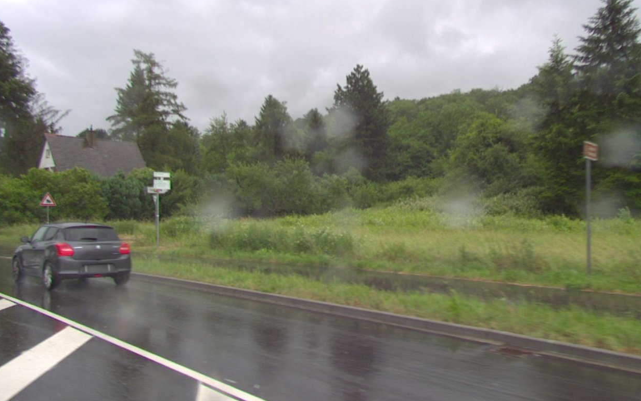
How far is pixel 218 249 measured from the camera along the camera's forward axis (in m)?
20.5

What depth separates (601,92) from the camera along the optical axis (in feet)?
134

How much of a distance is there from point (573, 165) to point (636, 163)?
4789mm

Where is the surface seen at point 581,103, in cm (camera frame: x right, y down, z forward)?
(2038, -737, 3971)

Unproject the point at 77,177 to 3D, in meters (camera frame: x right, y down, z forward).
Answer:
(-18.98, -1.76, 41.66)

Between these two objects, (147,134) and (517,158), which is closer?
(517,158)

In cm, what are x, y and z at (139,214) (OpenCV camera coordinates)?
(-1509, 116, 4418)

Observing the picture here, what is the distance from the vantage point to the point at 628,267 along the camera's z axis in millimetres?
10673

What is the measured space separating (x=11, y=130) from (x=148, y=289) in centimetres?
5469

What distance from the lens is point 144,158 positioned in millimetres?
64961

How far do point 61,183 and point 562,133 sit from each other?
127 feet

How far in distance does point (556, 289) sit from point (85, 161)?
155 feet

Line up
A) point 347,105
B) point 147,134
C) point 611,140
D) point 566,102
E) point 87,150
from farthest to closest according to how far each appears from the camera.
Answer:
point 347,105 → point 147,134 → point 87,150 → point 566,102 → point 611,140

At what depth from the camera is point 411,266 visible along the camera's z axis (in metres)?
13.8

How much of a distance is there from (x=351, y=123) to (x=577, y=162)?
130ft

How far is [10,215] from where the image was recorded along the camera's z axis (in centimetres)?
3708

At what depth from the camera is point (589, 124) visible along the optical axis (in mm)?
39919

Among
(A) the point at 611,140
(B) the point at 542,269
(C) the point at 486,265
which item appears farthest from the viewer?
(A) the point at 611,140

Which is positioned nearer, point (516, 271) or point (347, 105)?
point (516, 271)

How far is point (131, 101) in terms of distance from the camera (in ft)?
244

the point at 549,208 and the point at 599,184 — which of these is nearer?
the point at 599,184

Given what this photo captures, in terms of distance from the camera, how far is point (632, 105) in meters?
37.7

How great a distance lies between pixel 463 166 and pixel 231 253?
40.4 m
